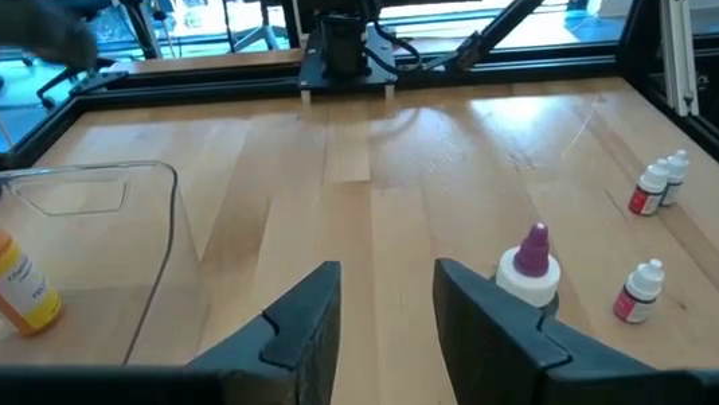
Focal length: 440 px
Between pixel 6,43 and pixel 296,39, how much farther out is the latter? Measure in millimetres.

614 mm

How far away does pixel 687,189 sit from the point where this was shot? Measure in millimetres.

382 mm

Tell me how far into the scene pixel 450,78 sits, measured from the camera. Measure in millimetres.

555 mm

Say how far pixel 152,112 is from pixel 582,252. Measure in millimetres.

522 mm

